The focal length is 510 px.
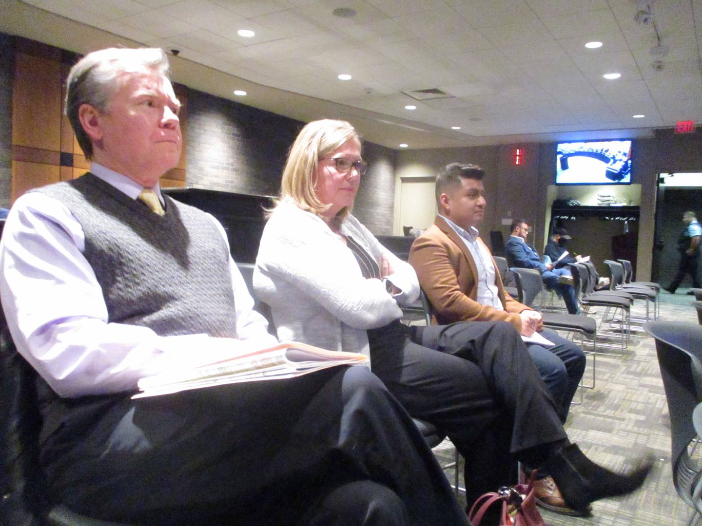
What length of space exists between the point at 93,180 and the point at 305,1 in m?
4.01

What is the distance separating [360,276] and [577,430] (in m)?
1.93

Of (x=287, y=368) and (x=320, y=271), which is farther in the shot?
(x=320, y=271)

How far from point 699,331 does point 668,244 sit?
11.0 m

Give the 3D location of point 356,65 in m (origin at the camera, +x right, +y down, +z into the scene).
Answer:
(0.07, -2.39, 6.15)

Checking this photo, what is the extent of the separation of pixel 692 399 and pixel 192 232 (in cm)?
126

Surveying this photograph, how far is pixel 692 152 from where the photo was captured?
909 centimetres

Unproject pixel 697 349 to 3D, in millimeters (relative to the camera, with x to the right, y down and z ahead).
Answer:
(1005, 251, 1479)

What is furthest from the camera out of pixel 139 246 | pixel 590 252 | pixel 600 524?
pixel 590 252

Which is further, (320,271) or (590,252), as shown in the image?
(590,252)

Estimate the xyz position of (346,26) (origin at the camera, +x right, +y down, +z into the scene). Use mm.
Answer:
(-40, -2301, 4945)

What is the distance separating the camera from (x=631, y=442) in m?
2.54

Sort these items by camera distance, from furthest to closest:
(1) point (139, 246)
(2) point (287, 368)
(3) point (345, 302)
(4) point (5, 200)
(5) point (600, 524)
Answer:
(4) point (5, 200)
(5) point (600, 524)
(3) point (345, 302)
(1) point (139, 246)
(2) point (287, 368)

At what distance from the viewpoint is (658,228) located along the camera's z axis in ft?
31.7

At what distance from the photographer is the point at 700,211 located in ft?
34.1

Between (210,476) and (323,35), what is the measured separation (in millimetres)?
5145

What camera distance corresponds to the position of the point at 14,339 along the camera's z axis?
793 mm

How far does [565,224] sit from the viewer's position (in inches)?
435

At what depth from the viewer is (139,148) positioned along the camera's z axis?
42.3 inches

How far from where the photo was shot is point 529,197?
10594mm

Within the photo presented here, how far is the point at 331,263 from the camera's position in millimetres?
1332

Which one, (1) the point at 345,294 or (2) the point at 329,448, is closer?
(2) the point at 329,448

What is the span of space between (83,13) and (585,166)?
890cm
